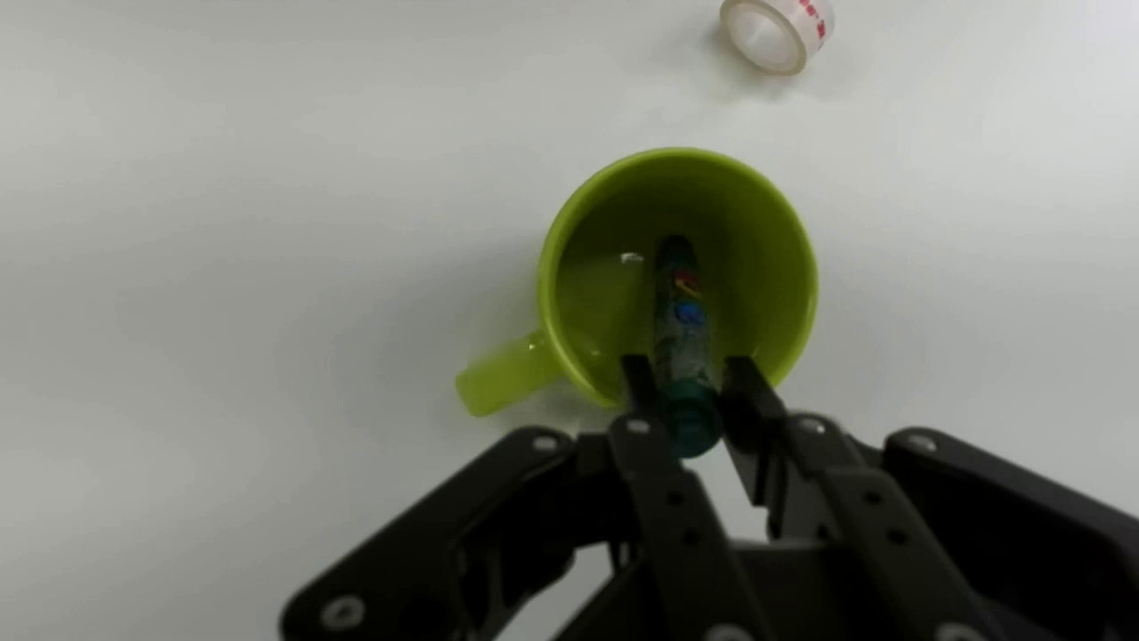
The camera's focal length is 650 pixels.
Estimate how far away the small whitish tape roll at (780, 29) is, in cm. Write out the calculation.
Physical size ≈ 4.0 cm
Edge pixels: (730, 37), (827, 37)
Size in the image = 827 - 730 = 97 px
Distance from the camera = focal length · physical size / size in the image = 650 · 4.0 / 97 = 26.8 cm
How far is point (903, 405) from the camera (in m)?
0.295
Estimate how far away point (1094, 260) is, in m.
0.299
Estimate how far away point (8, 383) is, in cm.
27.1
